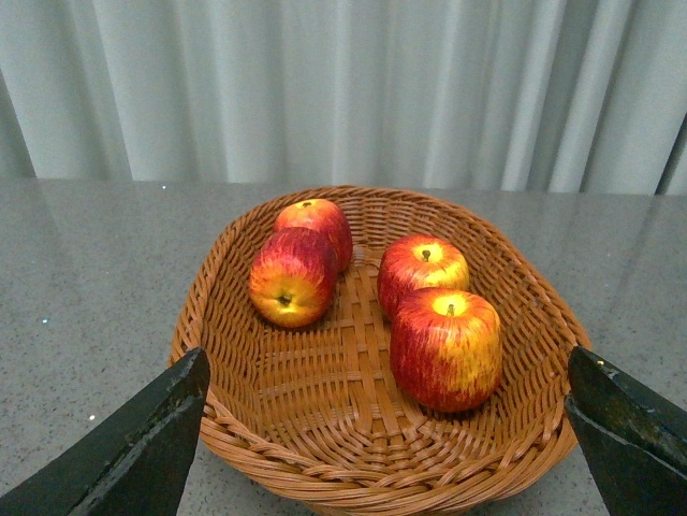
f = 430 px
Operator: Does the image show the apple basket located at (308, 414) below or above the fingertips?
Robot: below
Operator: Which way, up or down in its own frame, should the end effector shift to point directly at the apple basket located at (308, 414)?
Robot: down
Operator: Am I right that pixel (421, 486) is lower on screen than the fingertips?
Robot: yes
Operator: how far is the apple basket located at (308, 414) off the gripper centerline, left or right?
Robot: 3.0 centimetres to the left
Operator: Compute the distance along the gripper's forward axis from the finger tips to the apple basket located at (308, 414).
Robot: approx. 10.3 centimetres
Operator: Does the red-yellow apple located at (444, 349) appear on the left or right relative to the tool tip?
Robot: right
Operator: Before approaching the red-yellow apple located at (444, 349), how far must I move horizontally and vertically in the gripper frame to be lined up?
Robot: 4.6 centimetres to the right / 8.5 centimetres down
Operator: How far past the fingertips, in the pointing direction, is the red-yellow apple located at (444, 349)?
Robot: approx. 9.9 centimetres
